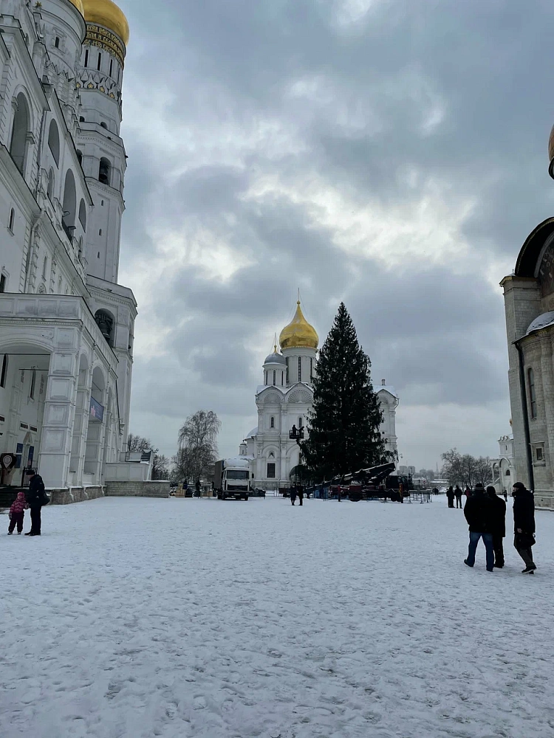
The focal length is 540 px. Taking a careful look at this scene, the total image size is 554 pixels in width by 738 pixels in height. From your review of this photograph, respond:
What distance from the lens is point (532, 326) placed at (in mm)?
28062

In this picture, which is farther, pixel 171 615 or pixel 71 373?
pixel 71 373

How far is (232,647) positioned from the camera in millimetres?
4578

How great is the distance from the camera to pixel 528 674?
417 cm

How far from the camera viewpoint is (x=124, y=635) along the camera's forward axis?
4773 millimetres

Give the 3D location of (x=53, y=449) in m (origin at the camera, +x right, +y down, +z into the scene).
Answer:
(-8.24, 2.95, 19.80)

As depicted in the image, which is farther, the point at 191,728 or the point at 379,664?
the point at 379,664

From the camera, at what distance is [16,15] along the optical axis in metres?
24.5

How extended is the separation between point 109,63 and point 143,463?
38.7 metres

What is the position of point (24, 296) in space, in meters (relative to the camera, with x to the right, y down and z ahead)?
(-9.70, -2.80, 20.66)

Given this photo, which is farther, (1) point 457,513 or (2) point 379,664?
(1) point 457,513

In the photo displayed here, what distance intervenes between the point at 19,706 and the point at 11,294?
19843 millimetres

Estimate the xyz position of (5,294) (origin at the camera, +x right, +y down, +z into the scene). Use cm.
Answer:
(-1040, -287, 2058)

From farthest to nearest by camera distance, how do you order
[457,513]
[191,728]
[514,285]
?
[514,285] > [457,513] > [191,728]

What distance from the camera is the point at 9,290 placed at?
74.1 feet

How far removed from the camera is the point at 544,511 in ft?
84.9

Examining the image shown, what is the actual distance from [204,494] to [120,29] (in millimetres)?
43933

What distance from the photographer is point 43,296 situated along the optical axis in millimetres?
20797

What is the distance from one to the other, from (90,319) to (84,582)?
767 inches

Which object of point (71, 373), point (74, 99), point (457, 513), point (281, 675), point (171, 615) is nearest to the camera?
point (281, 675)

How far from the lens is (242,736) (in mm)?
3131

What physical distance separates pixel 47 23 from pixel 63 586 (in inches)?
1674

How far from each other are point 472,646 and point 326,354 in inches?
1604
